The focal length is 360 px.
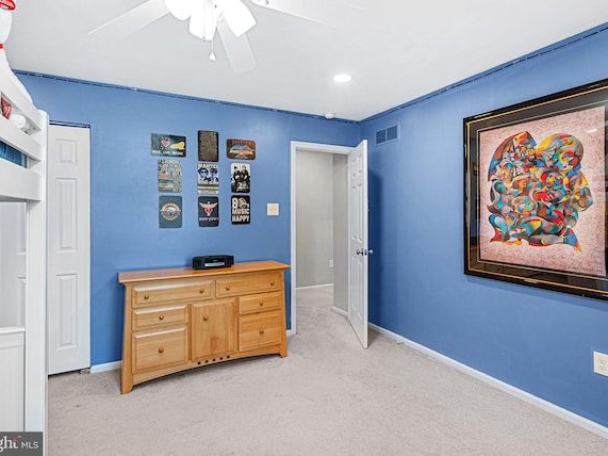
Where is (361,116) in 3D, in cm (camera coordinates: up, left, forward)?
(121, -63, 393)

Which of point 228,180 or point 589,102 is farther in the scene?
point 228,180

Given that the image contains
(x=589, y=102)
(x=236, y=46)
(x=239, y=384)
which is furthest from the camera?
(x=239, y=384)

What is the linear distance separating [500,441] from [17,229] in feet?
11.5

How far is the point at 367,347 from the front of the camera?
3.43 metres

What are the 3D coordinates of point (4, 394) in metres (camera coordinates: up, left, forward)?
(-0.70, 1.25, 1.53)

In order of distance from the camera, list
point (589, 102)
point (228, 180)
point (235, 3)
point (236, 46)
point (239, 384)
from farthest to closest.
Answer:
point (228, 180)
point (239, 384)
point (589, 102)
point (236, 46)
point (235, 3)

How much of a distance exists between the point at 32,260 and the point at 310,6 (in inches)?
66.7

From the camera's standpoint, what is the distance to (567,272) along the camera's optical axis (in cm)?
219

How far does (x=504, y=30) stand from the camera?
2069 mm

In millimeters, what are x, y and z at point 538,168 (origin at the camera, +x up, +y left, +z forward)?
(384, -1525, 2320)

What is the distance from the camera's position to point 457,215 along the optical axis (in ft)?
9.64

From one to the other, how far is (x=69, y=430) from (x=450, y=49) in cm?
330

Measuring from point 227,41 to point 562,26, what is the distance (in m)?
1.86

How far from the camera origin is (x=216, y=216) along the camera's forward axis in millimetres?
3387

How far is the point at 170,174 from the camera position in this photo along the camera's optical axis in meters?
3.19

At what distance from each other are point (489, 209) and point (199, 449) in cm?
245

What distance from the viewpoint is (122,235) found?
3.03 meters

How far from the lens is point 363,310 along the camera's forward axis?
342 centimetres

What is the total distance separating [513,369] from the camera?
252 centimetres

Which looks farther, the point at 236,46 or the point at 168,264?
the point at 168,264

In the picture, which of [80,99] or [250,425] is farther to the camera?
[80,99]

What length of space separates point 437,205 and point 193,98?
237 centimetres
